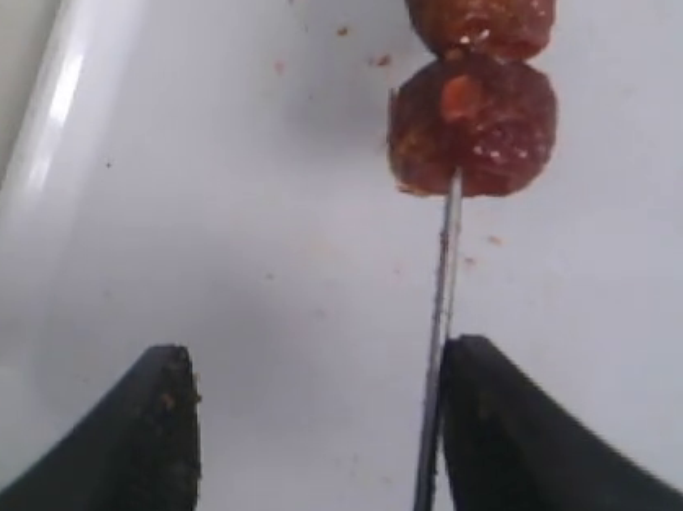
Side of the tray near (201, 199) with respect to the end effector: left or right?
A: right
B: left
B: left

How far ahead along the tool axis is the tray near (201, 199) from the TCP?
A: 11.7 cm
B: 7.4 cm
B: 7.4 cm

